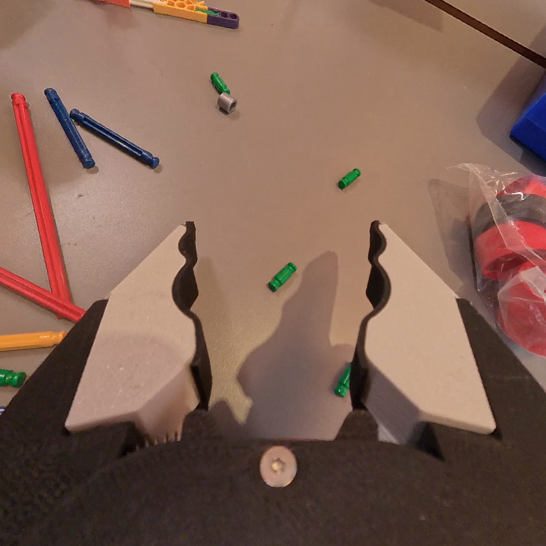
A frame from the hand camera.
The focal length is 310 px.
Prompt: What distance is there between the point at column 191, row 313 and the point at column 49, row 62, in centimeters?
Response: Roughly 21 cm.

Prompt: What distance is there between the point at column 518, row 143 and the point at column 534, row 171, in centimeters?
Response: Roughly 3 cm.

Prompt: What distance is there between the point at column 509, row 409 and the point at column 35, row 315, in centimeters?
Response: Roughly 17 cm.

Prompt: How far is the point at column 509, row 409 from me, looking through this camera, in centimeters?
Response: Roughly 6 cm.

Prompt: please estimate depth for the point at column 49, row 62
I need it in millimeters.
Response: Roughly 185 mm.

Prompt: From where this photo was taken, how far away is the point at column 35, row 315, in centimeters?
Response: Roughly 14 cm.

